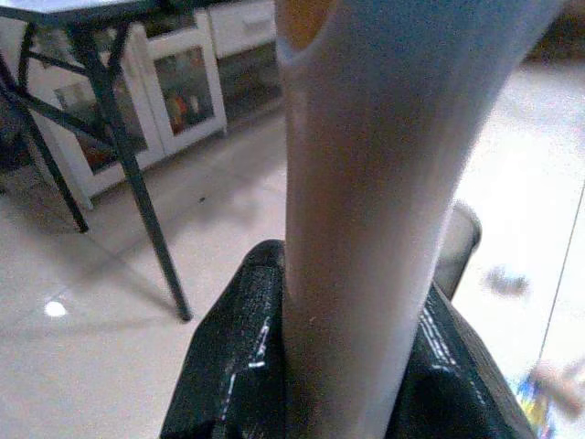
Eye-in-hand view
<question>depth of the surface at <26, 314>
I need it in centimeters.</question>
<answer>94.0 cm.</answer>
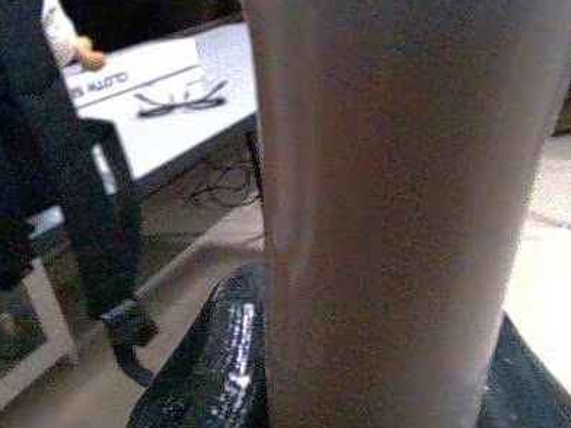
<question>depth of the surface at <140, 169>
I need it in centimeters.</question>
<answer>63.0 cm.</answer>
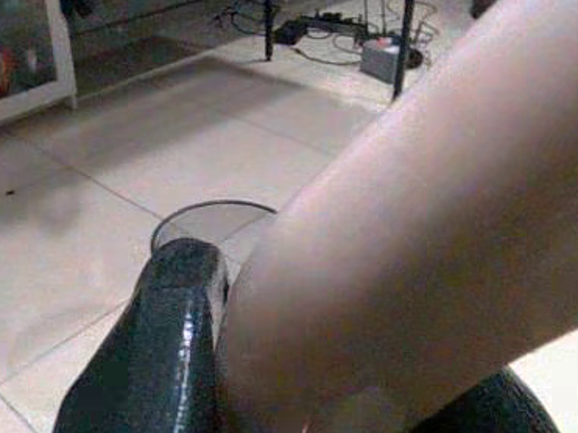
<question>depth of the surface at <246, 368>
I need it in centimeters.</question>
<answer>6.3 cm.</answer>
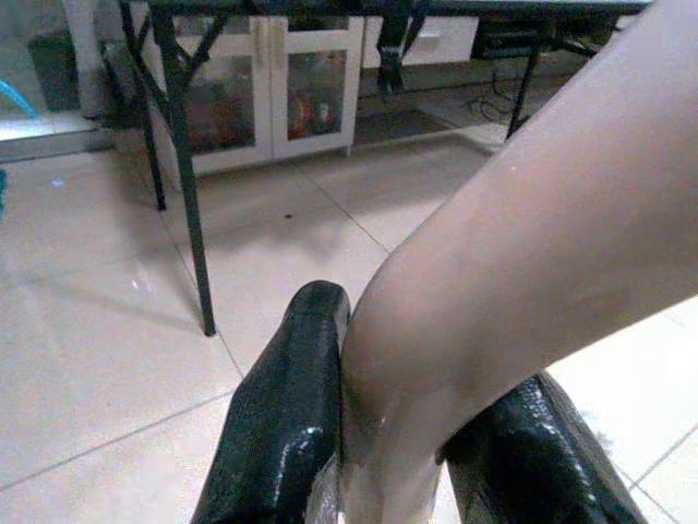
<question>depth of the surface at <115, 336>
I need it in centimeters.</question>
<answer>95.3 cm.</answer>
